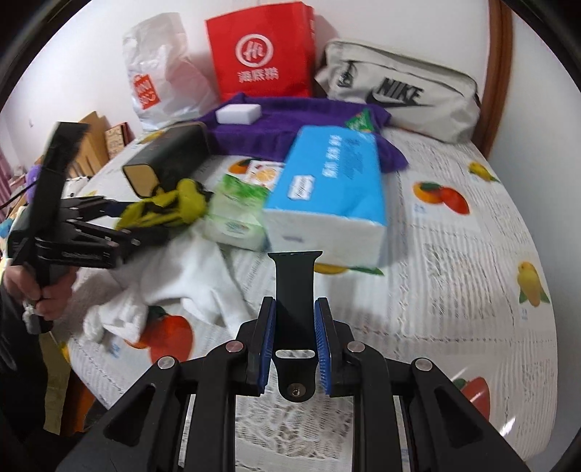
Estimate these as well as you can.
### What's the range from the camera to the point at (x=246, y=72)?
15.4 inches

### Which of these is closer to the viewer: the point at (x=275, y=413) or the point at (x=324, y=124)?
the point at (x=275, y=413)

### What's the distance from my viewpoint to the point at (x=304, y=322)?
4.6 inches

